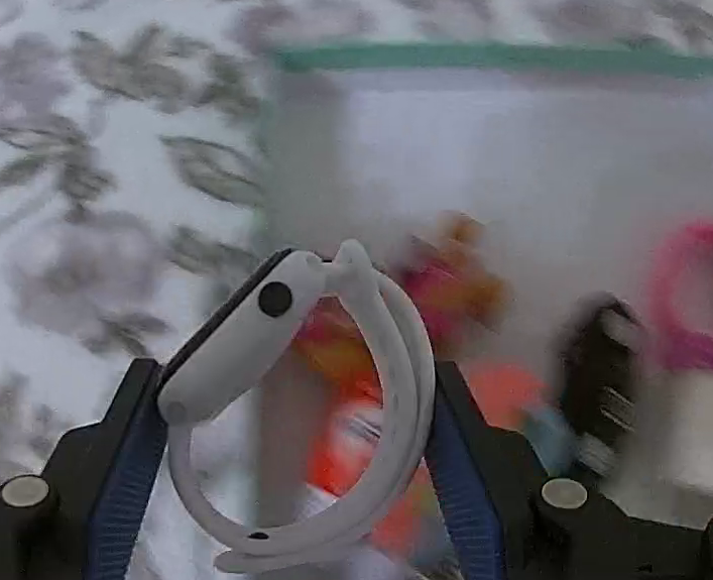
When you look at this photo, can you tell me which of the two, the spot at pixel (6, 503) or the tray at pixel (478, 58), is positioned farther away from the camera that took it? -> The tray at pixel (478, 58) is the farther one.
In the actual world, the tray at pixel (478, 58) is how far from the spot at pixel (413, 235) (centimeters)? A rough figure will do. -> 9 centimeters or so.
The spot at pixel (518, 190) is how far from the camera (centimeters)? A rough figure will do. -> Roughly 26 centimeters from the viewpoint.
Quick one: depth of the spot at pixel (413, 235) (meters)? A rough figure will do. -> Somewhere near 0.25 meters.
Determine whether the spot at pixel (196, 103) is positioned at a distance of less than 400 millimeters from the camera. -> Yes
